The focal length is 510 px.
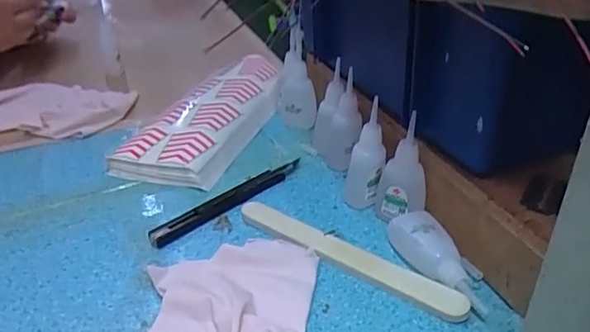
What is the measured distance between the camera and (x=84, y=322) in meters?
0.313

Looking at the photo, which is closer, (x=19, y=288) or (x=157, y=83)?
(x=19, y=288)

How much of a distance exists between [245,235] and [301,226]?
0.042m

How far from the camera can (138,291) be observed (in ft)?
1.093

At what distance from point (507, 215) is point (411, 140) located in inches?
3.42

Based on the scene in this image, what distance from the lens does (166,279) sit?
338 millimetres

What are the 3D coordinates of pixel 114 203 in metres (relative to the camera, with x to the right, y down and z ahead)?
(-0.145, 0.030, 0.413)

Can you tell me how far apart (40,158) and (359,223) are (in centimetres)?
30.2

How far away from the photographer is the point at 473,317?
30.3cm

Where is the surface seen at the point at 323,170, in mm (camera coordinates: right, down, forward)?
(25, 4, 442)

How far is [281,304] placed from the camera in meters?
0.313

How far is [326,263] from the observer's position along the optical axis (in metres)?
0.346

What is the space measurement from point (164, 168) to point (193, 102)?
0.098 meters

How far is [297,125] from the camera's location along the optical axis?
1.640ft

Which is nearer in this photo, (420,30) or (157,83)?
(420,30)

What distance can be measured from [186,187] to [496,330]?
0.830ft

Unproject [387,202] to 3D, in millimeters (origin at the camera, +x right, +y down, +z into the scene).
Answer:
(68, 27, 376)

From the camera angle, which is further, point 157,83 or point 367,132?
point 157,83

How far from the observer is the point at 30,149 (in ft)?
1.596

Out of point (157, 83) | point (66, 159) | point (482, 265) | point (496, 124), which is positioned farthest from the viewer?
point (157, 83)

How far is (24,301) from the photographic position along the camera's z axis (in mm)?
329

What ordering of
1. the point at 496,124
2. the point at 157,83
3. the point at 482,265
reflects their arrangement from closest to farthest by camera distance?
the point at 496,124, the point at 482,265, the point at 157,83

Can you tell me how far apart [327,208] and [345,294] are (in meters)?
0.088
